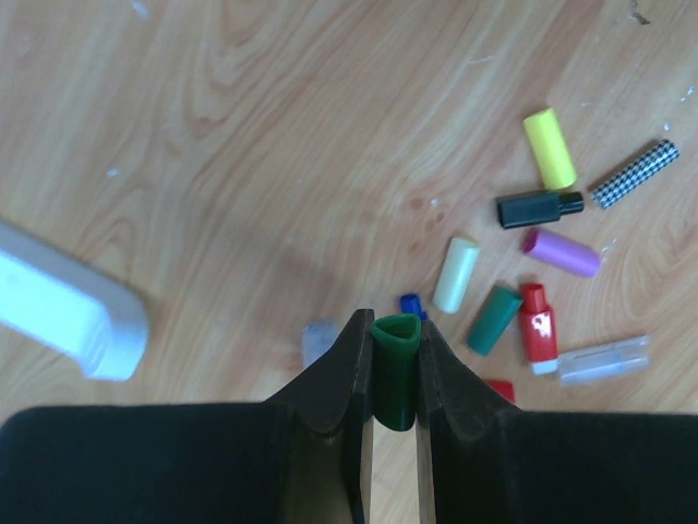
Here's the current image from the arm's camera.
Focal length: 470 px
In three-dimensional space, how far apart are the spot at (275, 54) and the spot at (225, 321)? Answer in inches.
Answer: That's roughly 4.6 inches.
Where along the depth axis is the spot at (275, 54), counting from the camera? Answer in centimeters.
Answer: Close to 18.6 centimeters.
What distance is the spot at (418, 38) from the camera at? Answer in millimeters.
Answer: Roughly 179 millimeters.
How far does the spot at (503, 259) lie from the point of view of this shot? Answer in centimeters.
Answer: Close to 19.9 centimeters.
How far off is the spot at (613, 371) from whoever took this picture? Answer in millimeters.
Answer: It's 199 millimeters away.
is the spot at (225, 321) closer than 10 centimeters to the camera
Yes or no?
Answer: No.
